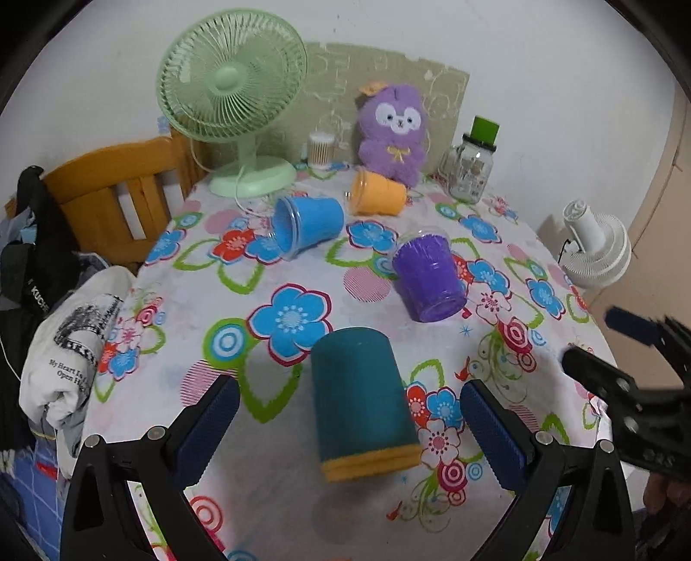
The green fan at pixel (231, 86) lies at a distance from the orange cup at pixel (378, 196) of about 265 mm.
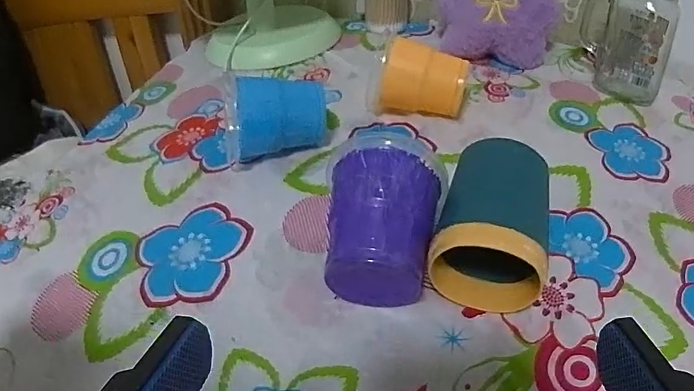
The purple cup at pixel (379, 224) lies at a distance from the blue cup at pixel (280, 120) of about 147 mm.
